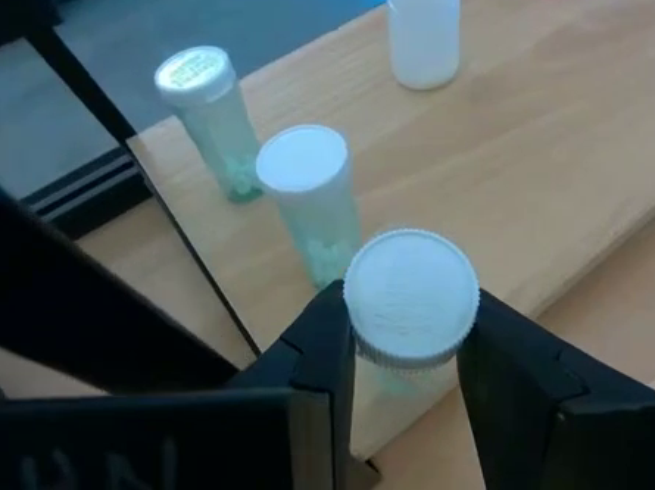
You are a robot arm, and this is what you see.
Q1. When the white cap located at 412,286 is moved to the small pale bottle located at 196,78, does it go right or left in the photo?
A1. left

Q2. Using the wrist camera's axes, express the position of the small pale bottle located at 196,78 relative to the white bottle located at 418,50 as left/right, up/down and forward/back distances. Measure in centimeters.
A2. 8.4 centimetres to the left, 3.2 centimetres down and 5.9 centimetres back

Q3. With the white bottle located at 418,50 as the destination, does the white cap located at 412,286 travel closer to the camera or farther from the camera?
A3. farther

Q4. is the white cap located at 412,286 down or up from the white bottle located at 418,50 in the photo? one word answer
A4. down

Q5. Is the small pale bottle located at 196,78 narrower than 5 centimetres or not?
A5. yes

